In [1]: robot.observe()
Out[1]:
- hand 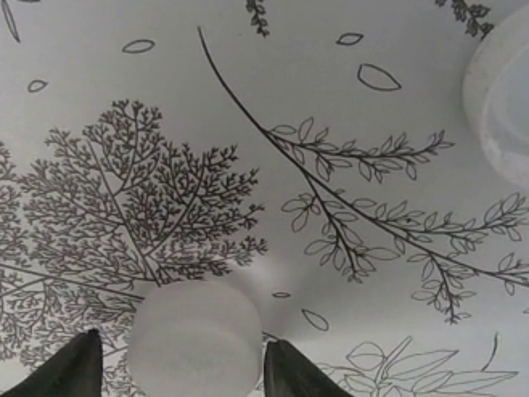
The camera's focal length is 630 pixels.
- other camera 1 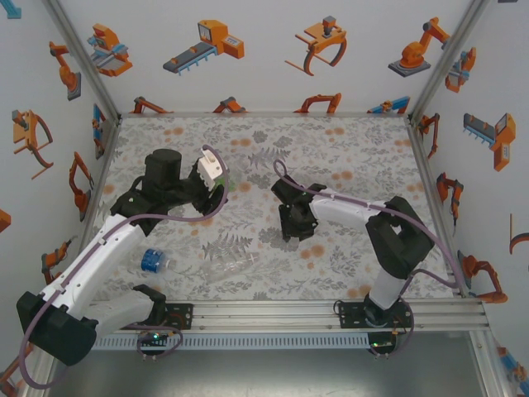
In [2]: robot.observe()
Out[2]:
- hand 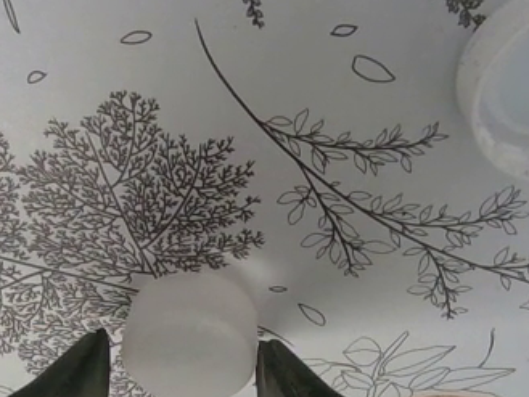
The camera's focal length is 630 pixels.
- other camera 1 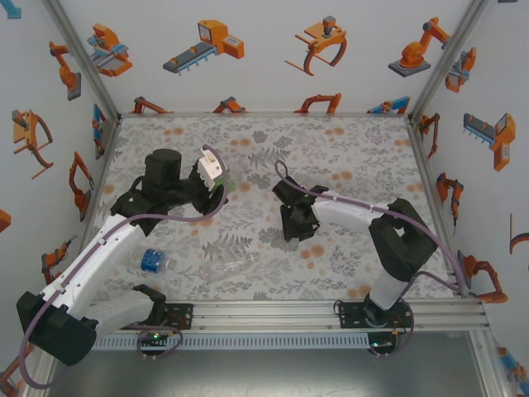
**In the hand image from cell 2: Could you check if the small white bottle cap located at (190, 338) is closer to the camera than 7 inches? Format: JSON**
{"result": true}

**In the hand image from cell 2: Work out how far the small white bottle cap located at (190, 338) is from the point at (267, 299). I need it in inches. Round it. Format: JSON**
{"result_in": 1}

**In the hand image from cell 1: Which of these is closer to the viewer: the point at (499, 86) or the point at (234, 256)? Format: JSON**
{"result": "point at (499, 86)"}

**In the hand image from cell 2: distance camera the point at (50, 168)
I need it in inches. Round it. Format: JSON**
{"result_in": 5}

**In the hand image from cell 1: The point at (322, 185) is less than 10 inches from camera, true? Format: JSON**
{"result": true}

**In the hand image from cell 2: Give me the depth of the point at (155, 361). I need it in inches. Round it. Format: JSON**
{"result_in": 5}

